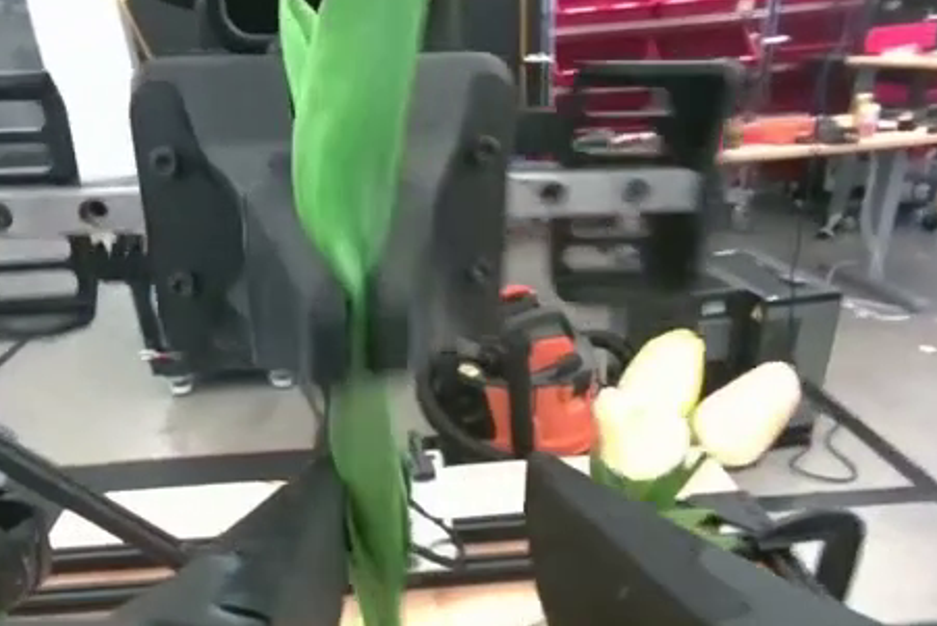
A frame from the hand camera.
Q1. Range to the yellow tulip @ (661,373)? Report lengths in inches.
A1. 12 in.

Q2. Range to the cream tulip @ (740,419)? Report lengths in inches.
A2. 11 in.

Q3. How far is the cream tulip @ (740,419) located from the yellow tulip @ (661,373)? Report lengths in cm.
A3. 4 cm.

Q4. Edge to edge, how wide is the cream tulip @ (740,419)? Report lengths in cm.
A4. 3 cm.

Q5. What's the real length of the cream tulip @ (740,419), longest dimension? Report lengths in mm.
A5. 47 mm.

